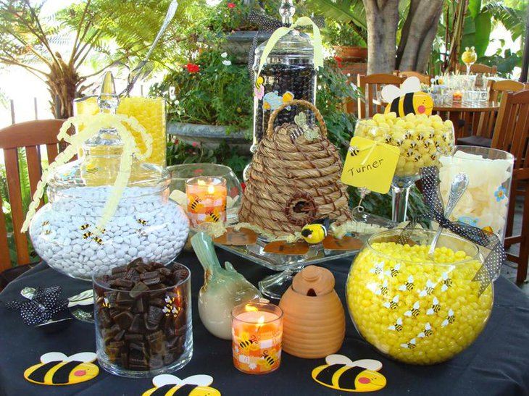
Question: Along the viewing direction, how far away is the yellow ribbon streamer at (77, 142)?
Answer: Around 4.4 feet

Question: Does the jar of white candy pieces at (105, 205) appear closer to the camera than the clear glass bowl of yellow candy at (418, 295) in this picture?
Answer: No

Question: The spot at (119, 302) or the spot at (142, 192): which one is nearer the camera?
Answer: The spot at (119, 302)

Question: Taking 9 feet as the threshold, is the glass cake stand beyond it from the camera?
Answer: No

